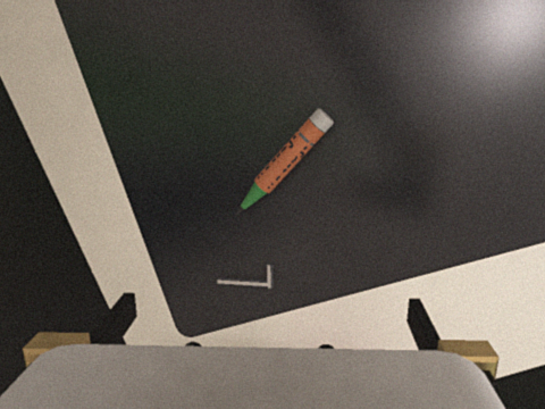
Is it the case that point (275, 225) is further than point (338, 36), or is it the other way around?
point (275, 225)

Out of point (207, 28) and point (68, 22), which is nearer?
point (207, 28)

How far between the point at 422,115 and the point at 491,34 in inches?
2.89

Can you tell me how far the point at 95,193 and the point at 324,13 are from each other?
0.890 ft

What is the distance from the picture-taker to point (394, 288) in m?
0.36

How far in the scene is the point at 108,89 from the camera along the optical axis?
42.3 cm

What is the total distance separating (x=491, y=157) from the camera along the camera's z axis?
32.3 cm

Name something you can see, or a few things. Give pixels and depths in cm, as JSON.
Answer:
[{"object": "marker", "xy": [287, 157], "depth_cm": 35.7}, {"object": "hex key", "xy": [251, 282], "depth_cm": 39.6}]

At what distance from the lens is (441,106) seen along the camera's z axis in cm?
33.0

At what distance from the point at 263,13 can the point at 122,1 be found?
5.33 inches

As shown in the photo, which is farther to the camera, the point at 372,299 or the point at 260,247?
the point at 260,247

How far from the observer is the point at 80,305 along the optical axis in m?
1.60

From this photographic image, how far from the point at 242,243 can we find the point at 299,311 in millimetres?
79

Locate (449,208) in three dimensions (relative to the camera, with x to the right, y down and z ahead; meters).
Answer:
(0.138, 0.003, 0.337)

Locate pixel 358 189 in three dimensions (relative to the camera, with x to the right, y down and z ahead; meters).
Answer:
(0.070, -0.012, 0.359)

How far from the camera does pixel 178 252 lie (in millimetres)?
422

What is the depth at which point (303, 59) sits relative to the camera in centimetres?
36.0

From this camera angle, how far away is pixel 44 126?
45.3 cm
